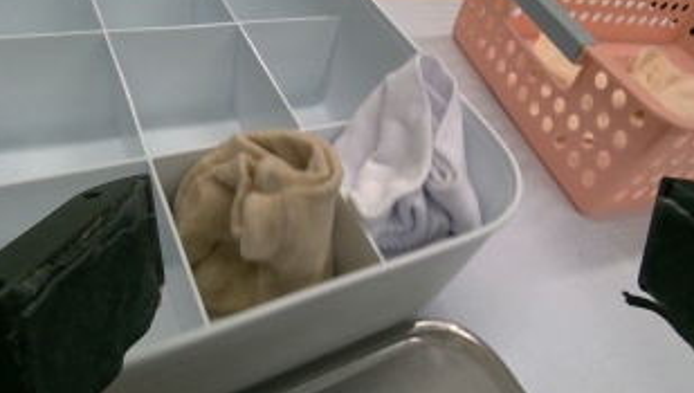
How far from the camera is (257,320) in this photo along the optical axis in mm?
125

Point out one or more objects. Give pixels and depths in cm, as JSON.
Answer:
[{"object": "rolled tan sock", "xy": [261, 218], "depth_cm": 14.3}, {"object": "pink basket", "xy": [591, 84], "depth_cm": 26.8}, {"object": "white sock", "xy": [414, 156], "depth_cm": 19.1}]

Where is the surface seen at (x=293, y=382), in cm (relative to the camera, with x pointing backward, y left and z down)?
(-18.8, 2.1, 7.1)

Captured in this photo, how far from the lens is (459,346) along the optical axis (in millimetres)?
214

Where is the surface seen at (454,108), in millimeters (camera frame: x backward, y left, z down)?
(-200, -44, -36)

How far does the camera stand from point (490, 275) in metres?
0.250

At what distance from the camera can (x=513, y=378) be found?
8.31 inches

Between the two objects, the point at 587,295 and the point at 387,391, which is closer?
the point at 387,391

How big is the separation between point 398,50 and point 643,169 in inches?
5.80

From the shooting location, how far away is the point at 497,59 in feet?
1.124

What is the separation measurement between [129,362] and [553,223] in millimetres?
246

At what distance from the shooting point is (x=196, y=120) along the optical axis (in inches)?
10.52

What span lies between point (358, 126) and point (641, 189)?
0.185m

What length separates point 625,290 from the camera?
0.865 ft

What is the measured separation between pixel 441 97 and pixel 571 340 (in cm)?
13.4

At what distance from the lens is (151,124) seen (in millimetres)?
257

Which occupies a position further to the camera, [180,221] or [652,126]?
[652,126]

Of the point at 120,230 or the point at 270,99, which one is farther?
the point at 270,99
